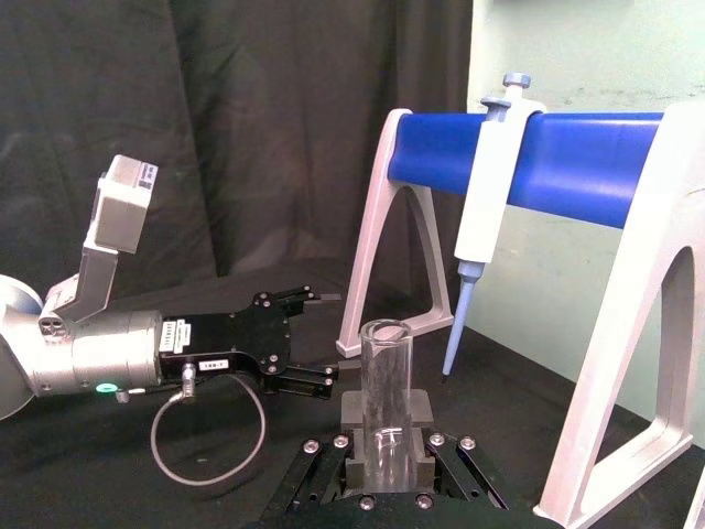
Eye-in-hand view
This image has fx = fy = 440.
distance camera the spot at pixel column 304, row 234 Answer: 82.4 centimeters.
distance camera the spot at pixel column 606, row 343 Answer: 25.6 centimeters.
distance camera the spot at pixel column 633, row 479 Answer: 32.4 centimeters.
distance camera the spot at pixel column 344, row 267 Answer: 78.9 centimeters.
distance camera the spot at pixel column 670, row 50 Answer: 54.8 centimeters.
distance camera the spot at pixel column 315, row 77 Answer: 72.0 centimeters.
